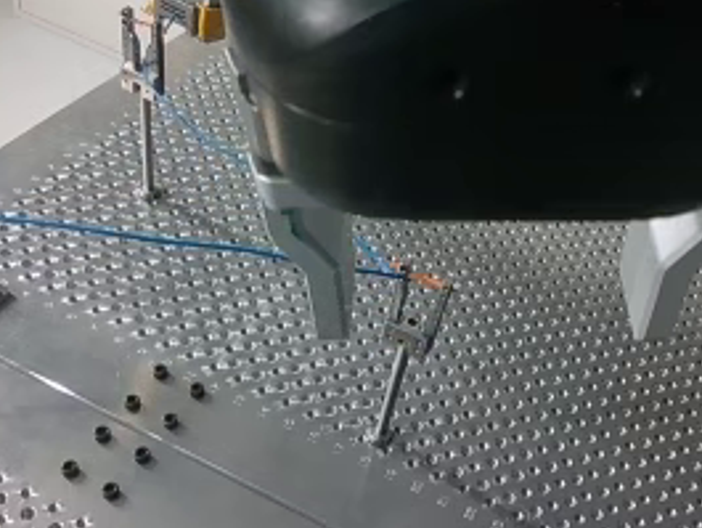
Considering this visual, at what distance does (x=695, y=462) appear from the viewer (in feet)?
1.942

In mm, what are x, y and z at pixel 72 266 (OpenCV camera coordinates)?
(-214, 2, 649)

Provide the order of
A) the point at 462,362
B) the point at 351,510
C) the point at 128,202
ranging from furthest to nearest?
the point at 128,202, the point at 462,362, the point at 351,510

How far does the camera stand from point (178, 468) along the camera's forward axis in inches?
21.12

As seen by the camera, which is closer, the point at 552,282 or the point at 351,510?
the point at 351,510

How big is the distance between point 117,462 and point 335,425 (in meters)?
0.144

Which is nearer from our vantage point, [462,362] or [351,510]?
[351,510]

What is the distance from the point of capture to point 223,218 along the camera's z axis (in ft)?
2.339

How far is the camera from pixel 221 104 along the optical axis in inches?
32.73

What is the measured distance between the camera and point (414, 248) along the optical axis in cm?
72.1

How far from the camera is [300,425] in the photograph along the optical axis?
1.873 feet

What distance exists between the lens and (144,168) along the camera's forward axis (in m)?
0.702

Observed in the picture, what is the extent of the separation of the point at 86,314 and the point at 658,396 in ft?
1.474

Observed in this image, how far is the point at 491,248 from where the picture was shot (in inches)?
28.97

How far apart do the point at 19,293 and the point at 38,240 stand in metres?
0.057

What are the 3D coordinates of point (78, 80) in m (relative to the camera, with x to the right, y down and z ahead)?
(-0.645, -0.435, 2.001)

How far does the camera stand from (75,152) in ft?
2.444

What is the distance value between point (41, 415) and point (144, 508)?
0.099 meters

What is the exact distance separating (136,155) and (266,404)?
0.296m

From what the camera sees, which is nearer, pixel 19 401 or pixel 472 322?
pixel 19 401

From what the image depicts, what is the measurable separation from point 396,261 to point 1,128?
141.8 centimetres

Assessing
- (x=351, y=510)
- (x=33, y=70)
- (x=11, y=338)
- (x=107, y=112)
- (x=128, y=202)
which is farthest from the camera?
(x=33, y=70)

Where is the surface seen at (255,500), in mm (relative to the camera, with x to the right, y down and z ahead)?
(-61, 152, 526)
